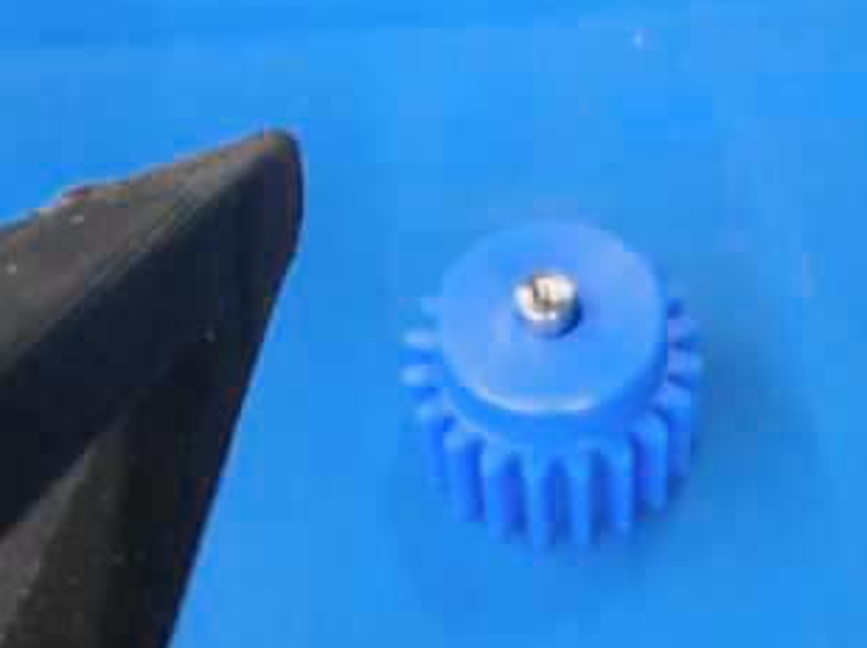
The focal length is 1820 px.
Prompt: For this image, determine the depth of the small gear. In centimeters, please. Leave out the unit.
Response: 37.1

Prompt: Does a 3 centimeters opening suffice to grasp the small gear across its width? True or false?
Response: False.

